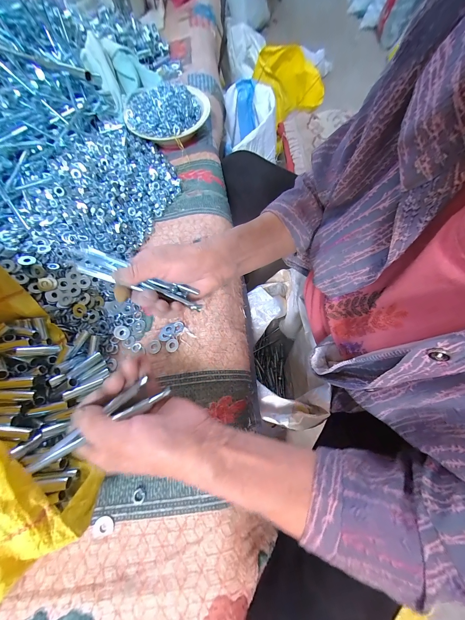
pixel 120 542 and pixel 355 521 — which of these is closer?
pixel 355 521

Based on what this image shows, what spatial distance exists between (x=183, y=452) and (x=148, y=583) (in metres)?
0.148

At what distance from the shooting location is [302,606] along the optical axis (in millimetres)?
217

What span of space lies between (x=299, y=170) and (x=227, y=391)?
2.464ft

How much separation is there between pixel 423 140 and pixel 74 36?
0.825m

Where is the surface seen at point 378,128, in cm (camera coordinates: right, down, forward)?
(11.8, -14.7, 18.6)

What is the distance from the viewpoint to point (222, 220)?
15.95 inches

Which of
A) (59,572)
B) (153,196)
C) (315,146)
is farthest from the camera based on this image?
(315,146)

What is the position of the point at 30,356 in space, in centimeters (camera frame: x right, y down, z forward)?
(-24.5, 5.6, 27.8)

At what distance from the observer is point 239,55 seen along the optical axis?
0.980 m

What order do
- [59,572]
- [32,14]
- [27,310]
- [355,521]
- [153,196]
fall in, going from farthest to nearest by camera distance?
[32,14] > [153,196] > [27,310] > [59,572] > [355,521]

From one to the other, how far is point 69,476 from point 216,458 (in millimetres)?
166

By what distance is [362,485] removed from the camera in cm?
19.3

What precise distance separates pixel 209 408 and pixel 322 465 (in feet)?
0.430

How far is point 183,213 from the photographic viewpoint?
15.82 inches

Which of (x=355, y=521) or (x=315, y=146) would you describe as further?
(x=315, y=146)

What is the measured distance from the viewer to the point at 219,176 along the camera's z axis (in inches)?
17.23

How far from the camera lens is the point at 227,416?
0.915ft

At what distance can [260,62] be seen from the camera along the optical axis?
2.656 ft

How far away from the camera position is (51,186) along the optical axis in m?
0.370

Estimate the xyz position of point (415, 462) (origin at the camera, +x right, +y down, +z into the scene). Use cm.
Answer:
(17.1, 14.3, 21.5)

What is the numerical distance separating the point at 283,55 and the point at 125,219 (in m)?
1.020

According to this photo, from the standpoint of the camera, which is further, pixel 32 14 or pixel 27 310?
pixel 32 14
